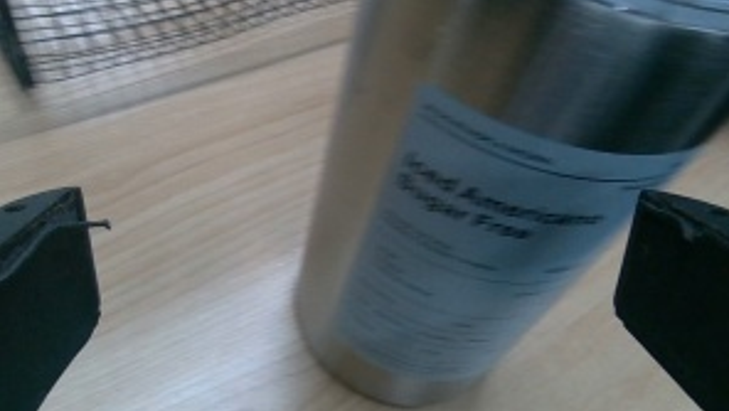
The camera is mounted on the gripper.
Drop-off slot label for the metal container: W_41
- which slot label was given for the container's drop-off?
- W_41
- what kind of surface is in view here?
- It's a light surface with a wood-grain look.
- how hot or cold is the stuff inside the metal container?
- Can't tell the temperature of the contents from a photo.
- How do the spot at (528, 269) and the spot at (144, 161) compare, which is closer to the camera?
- the spot at (528, 269)
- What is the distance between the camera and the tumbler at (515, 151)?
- 10.7 centimeters
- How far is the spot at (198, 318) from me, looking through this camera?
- 20.6 centimeters
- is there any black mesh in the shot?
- Yes, there's some black mesh at the top left.
